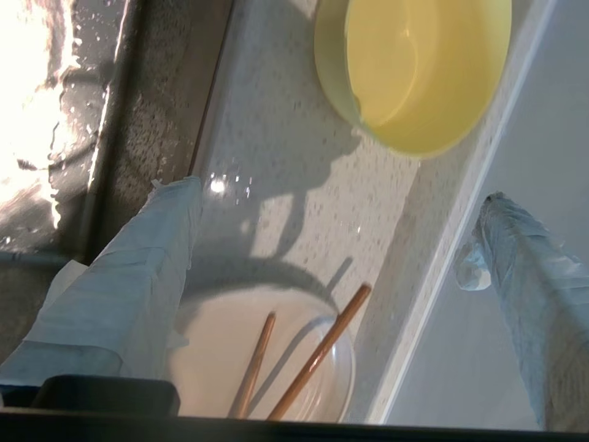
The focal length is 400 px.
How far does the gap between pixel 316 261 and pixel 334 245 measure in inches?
0.67

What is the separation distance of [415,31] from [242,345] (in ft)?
0.757

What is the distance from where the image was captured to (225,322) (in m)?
0.254

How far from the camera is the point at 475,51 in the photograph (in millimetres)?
240

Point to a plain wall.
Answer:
(583, 123)

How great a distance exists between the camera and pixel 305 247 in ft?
0.863

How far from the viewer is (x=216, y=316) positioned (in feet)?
0.813

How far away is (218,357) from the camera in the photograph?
0.260m

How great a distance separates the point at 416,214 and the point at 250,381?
0.559 ft

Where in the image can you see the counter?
[277, 154]

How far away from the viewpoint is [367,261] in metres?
0.293

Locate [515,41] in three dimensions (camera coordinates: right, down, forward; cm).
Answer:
(14.6, -11.9, 25.6)

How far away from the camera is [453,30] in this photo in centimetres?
24.2

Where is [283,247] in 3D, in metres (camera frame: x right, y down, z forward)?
(-0.007, 0.017, 0.255)

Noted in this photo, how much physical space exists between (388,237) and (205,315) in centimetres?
14.3

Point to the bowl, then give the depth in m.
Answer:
(418, 68), 0.254 m

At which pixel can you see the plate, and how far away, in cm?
[215, 350], 25.7 cm

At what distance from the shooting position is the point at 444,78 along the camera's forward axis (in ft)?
0.826
